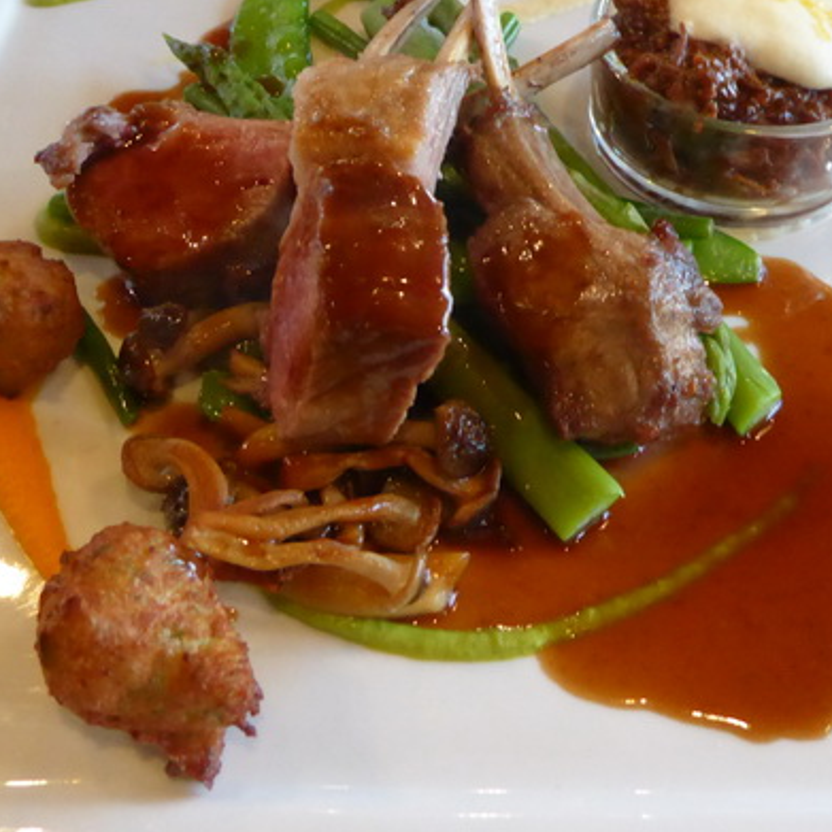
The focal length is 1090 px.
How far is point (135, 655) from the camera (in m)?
0.162
